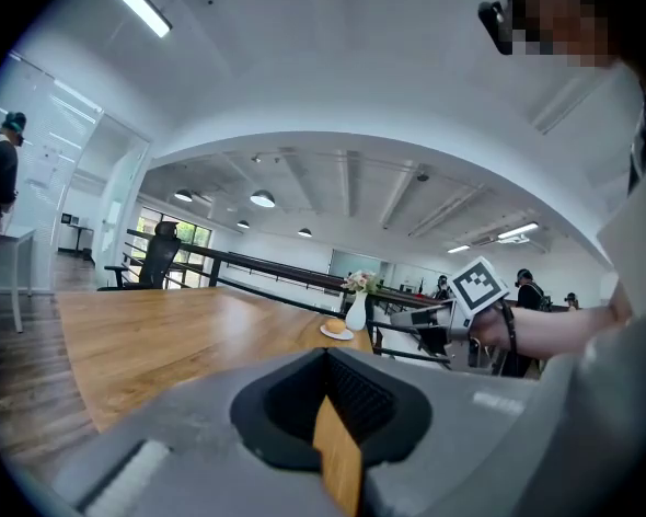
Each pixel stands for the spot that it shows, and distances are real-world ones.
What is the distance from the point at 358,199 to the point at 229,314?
5.154m

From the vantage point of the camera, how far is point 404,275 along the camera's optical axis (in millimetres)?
5818

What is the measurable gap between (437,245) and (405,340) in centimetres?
455.8

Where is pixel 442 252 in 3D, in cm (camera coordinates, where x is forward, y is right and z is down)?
(569.6, 469.5, -25.5)

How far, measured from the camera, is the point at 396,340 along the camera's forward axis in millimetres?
3218

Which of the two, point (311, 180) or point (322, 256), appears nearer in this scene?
point (311, 180)

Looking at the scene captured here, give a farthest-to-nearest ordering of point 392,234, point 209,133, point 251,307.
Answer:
point 392,234 > point 209,133 > point 251,307

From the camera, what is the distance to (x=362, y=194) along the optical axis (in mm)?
4721

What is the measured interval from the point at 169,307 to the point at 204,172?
19.441 ft

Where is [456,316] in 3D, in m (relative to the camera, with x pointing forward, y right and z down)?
(0.191, 0.189, 0.080)

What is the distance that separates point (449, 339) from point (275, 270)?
1.092 meters

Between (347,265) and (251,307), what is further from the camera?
(347,265)

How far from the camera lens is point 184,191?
3.858 m

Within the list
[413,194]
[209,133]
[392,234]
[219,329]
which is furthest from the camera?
[392,234]

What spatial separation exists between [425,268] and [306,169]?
5.396 meters

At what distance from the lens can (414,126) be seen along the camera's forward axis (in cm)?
109.3

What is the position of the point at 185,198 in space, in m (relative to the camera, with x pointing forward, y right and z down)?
(3.916, -4.073, -1.808)

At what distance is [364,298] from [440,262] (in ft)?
21.271

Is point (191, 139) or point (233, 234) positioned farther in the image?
point (233, 234)

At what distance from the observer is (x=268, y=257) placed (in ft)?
20.551

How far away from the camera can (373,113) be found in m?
1.163

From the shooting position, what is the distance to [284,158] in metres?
3.494

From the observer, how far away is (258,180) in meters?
4.771
